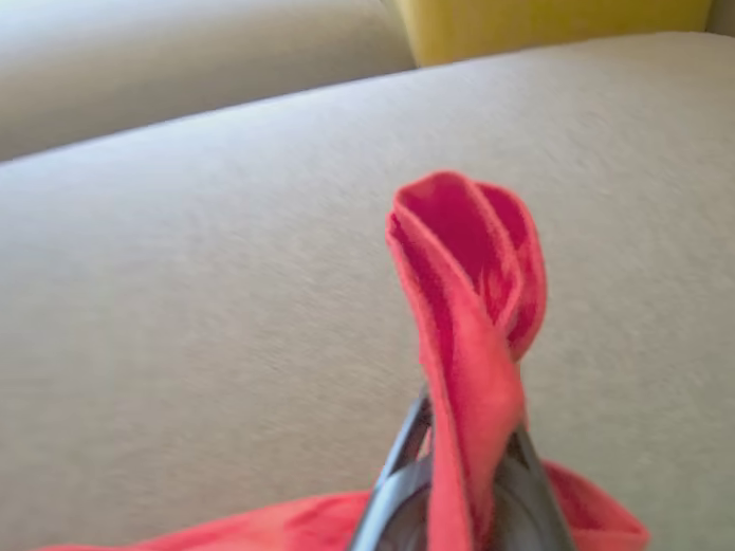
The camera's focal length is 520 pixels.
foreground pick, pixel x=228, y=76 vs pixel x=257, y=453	Pixel x=257, y=453
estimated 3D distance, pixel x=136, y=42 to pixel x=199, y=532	652 mm
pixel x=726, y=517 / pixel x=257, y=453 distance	168 mm
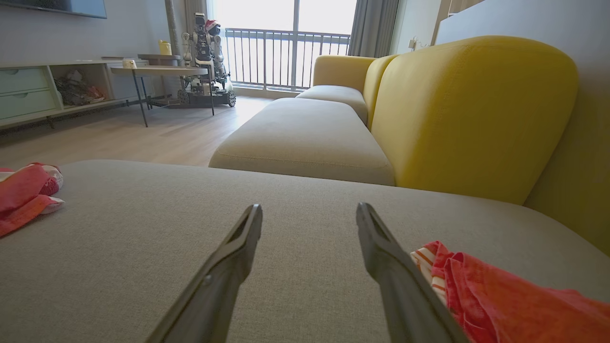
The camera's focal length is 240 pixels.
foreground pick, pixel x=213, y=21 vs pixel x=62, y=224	Pixel x=62, y=224
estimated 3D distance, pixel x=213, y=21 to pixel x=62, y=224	3047 mm
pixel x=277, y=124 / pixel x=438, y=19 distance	1339 mm
